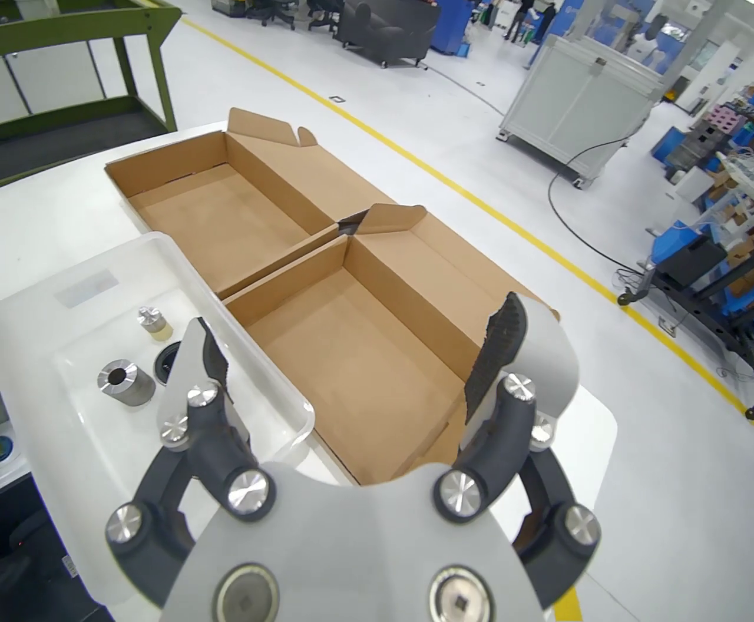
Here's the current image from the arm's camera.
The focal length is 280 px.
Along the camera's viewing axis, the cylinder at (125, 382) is 28.4 cm out.
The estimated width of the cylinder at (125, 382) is 5.8 cm.
